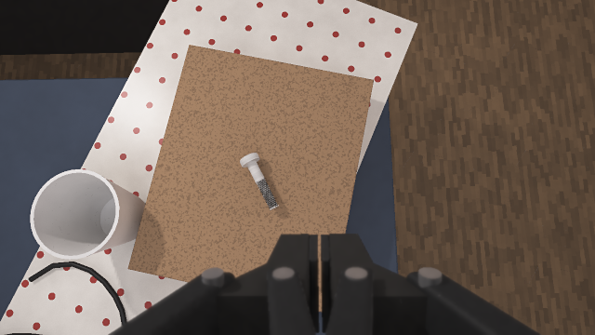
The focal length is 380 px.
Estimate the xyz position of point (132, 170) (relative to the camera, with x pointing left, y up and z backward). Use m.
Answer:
(0.186, -0.004, -0.435)

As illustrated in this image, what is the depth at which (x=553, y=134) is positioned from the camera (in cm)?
107.2

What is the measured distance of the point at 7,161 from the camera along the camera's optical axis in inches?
17.28

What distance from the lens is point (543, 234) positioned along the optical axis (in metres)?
1.03

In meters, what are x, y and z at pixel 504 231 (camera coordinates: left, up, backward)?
(-0.554, -0.170, -1.030)

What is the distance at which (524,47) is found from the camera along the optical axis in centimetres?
111.7

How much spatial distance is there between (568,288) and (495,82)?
58.5cm

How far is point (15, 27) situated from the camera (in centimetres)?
98.7

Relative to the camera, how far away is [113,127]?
1.455ft

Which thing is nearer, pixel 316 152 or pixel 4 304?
pixel 316 152

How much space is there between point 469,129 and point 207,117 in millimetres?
896

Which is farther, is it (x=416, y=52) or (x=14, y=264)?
(x=416, y=52)

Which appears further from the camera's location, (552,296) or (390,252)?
(552,296)

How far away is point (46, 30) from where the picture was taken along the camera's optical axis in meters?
1.00

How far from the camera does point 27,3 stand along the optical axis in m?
0.89

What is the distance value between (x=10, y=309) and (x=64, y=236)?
0.13 m

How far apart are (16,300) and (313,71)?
1.312ft
